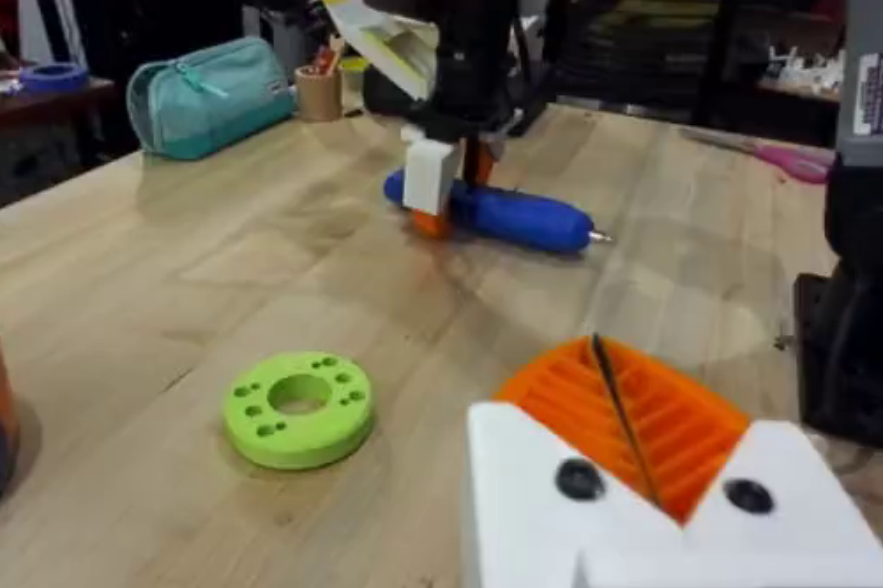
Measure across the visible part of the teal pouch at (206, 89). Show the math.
Actual size ≈ 11.2 cm
Opposite edges: (196, 52), (222, 146)
Size in pixels = √((222 - 196)² + (146 - 52)²) = 98 px
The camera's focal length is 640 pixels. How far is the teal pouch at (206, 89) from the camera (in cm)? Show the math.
Depth = focal length × actual size / size in pixels = 640 × 11.2 / 98 = 73.1 cm
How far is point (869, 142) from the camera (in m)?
0.389
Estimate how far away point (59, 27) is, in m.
2.161
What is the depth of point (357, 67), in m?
1.011
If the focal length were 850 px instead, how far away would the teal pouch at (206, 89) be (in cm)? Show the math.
Depth = focal length × actual size / size in pixels = 850 × 11.2 / 98 = 97.1 cm
